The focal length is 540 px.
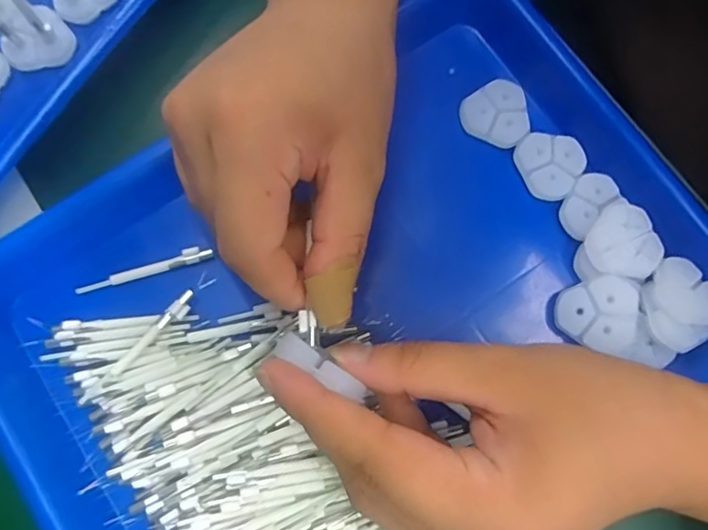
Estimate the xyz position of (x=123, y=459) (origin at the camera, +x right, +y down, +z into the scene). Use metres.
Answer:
(-0.108, 0.091, 0.251)

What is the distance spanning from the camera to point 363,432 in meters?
0.167

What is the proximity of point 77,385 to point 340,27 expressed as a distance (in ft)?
0.663

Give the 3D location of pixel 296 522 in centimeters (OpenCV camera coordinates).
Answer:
(-2.5, 11.4, 23.8)

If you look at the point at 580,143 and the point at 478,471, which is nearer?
the point at 478,471

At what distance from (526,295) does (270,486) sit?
0.159m

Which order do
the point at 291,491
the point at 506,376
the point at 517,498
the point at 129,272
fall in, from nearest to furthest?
the point at 517,498, the point at 506,376, the point at 291,491, the point at 129,272

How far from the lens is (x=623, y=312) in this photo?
26.0 cm

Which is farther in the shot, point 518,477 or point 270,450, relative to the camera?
point 270,450

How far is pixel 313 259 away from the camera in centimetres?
19.7

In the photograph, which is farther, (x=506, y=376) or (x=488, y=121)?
(x=488, y=121)

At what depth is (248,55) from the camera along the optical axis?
0.190m

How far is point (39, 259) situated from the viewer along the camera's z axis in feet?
0.873

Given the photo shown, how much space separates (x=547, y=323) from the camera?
0.276 metres

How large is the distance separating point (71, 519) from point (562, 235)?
0.281 metres

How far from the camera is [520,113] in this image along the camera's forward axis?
290mm

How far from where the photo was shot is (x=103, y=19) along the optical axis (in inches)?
12.24

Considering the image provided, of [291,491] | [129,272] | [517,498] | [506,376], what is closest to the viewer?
[517,498]

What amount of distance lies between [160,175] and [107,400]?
0.369ft

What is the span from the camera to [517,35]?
1.003ft

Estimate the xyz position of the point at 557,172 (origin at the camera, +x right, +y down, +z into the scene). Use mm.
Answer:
(107, -49, 284)

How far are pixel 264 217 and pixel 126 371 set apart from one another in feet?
0.431

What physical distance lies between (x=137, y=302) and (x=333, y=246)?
0.131 m
